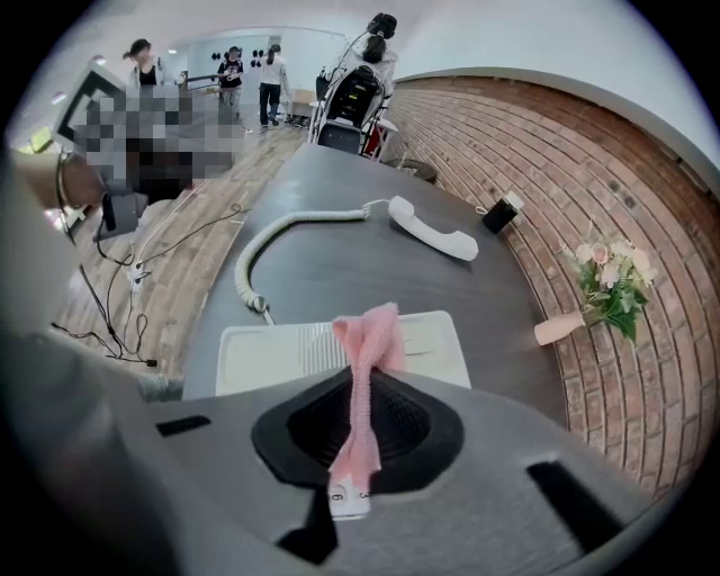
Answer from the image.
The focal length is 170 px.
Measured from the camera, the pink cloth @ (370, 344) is 10.6 centimeters away.
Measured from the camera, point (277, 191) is 26.5 centimeters away.
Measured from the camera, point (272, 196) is 25.6 centimeters away.
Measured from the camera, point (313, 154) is 38.7 centimeters away.
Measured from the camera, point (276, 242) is 21.2 centimeters away.
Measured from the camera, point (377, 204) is 34.2 centimeters away.
